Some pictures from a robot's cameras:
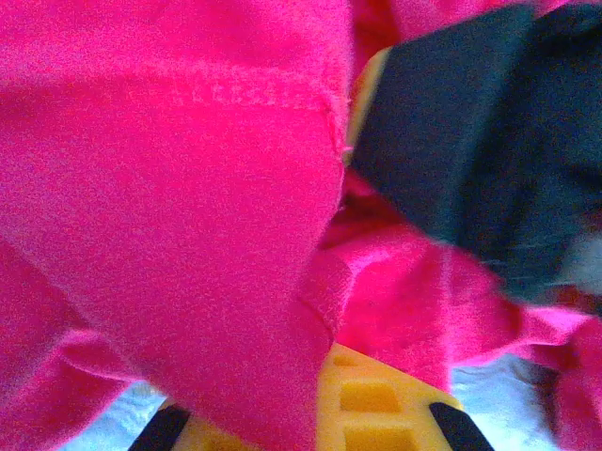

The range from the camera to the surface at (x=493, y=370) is 19.7 cm.
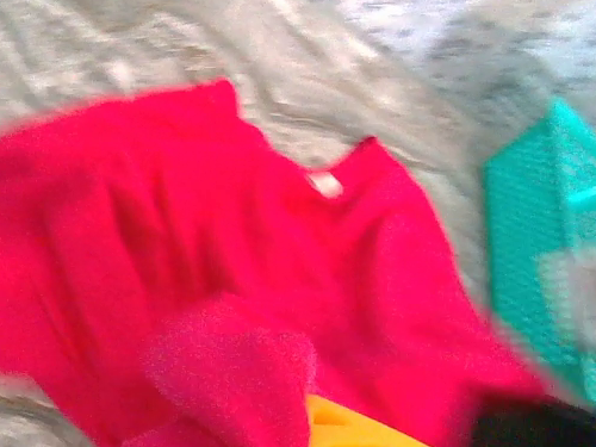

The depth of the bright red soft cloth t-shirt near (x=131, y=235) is 25.1 cm.
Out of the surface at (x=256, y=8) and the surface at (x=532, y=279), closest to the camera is the surface at (x=256, y=8).
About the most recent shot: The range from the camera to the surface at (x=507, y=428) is 16.9 cm.
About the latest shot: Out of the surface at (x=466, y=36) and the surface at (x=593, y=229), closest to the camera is the surface at (x=466, y=36).
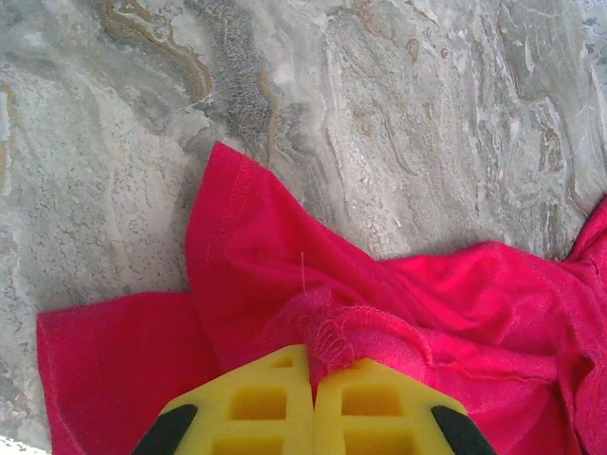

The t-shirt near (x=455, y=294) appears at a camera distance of 27.3 cm.
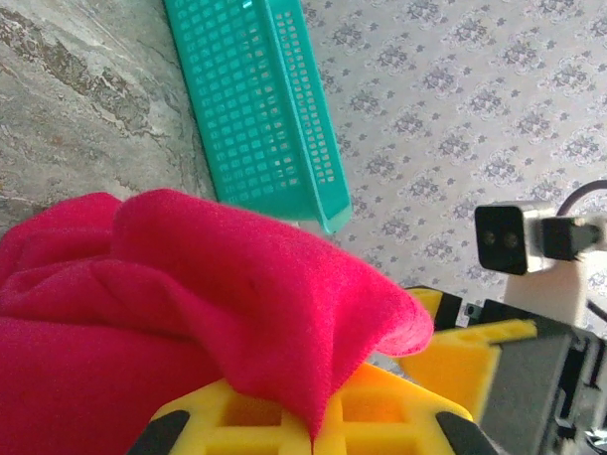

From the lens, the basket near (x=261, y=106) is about 34.3 cm away.
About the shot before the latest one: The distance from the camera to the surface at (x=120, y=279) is 16.9 cm.
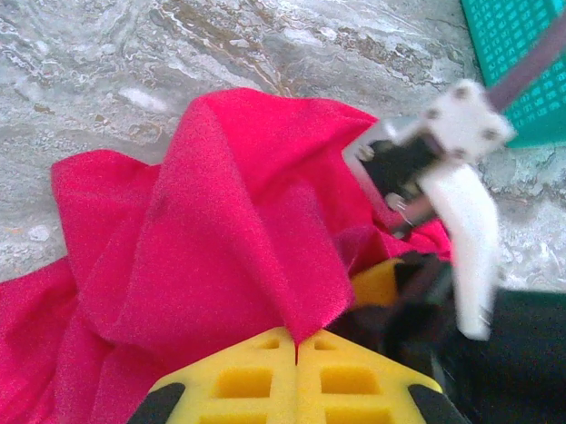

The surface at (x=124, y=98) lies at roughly 25.6 cm from the camera.
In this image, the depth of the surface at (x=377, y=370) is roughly 6.8 cm.
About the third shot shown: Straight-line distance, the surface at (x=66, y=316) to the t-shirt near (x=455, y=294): 24.1 cm.
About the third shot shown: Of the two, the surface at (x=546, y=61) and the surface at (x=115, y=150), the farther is the surface at (x=546, y=61).
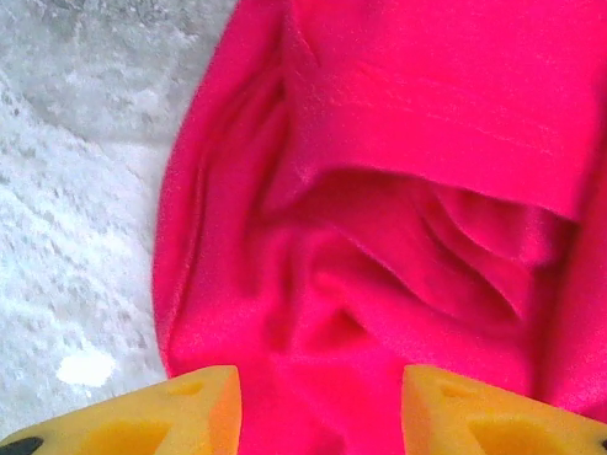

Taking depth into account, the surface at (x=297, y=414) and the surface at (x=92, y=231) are 8.4 cm apart.
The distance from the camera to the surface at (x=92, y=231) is 14.3 cm.
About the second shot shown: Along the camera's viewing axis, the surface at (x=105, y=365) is 22.2 cm out.
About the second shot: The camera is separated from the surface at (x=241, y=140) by 32.9 cm.
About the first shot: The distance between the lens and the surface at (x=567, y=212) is 6.5 cm.
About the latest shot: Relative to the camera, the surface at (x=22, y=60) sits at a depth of 13.2 cm.
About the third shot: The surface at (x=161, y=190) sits 17.6 cm from the camera.
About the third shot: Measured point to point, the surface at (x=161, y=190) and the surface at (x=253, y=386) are 13.0 cm apart.
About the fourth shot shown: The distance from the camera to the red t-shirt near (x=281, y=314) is 6.8 cm.
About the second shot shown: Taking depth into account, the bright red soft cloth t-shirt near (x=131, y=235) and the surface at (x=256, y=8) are 25.8 cm apart.
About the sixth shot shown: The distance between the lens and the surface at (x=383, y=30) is 11.0 cm.
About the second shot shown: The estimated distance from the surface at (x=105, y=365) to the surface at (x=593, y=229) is 69.2 cm.
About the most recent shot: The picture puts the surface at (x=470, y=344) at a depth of 13.1 cm.
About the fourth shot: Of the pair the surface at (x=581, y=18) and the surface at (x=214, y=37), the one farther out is the surface at (x=581, y=18).
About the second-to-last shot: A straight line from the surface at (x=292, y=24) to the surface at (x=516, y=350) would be 31.3 cm long.
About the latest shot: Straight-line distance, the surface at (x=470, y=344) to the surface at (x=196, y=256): 7.9 cm.
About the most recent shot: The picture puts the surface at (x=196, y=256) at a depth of 13.3 cm.
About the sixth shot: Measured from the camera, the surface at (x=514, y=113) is 12.3 cm away.
